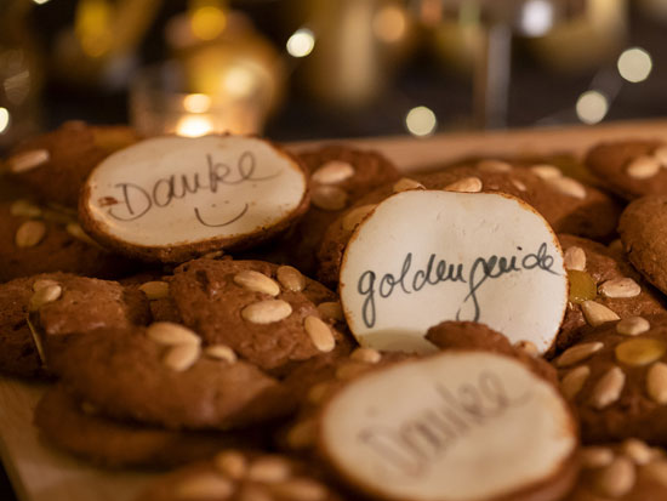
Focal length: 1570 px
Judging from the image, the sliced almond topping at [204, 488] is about 18 millimetres long.
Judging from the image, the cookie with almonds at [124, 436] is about 78 millimetres long.
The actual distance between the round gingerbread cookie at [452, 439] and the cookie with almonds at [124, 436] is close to 118 millimetres.
